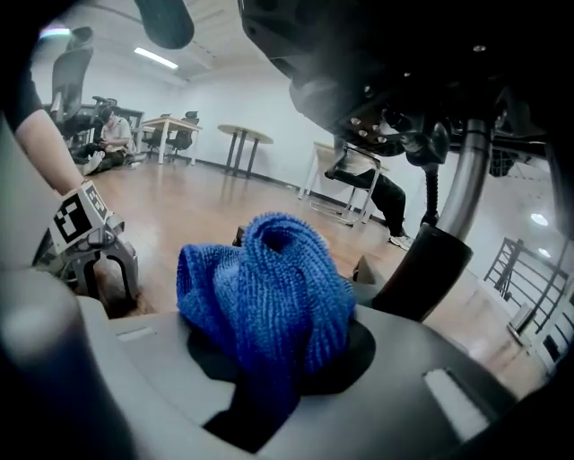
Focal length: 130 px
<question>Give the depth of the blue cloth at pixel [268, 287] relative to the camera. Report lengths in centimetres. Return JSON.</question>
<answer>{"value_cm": 6.1}</answer>
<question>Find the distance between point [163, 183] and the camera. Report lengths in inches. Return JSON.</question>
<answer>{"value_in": 31.4}</answer>
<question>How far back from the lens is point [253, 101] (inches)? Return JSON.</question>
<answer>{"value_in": 84.8}</answer>
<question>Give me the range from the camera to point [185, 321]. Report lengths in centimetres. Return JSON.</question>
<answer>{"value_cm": 5.5}</answer>
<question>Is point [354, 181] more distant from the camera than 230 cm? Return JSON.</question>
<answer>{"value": false}</answer>
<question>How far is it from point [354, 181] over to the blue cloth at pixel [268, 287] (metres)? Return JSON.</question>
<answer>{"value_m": 1.293}</answer>
